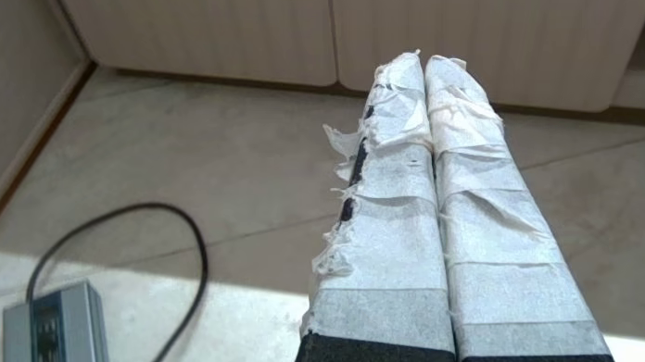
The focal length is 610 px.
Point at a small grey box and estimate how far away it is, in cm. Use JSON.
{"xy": [56, 359], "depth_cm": 69.8}
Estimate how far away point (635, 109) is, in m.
0.984
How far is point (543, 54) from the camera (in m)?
0.860
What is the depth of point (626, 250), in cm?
83.1
